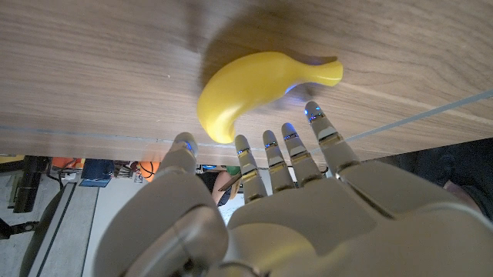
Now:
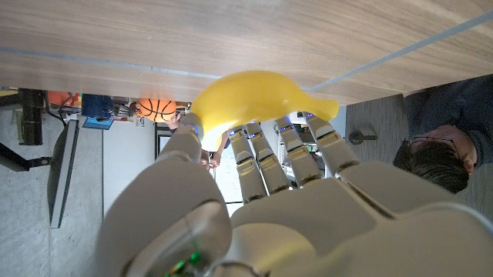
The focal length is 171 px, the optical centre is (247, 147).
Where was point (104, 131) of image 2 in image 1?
[100, 189]
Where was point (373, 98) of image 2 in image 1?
[368, 158]
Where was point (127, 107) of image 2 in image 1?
[128, 167]
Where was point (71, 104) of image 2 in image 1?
[73, 166]
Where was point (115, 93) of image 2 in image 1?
[117, 158]
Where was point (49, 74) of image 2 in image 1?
[58, 145]
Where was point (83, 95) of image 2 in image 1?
[86, 159]
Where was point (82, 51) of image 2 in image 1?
[93, 129]
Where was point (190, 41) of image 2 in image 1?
[194, 122]
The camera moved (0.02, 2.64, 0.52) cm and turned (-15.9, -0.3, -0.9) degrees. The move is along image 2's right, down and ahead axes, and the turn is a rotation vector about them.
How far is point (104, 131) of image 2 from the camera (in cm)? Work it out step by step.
Same point in image 1: (100, 189)
Lens distortion: small
Corrected for the turn = (100, 189) rotated by (15.9, 0.3, 0.9) degrees = (105, 138)
Parallax in y = 138 - 131 = 7 px, too small to triangulate
Estimated depth ≈ 196.5 cm
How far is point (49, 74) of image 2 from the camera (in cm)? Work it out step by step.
Same point in image 1: (58, 145)
Lens distortion: small, but non-square pixels can throw off triangulation
Estimated depth ≈ 34.5 cm
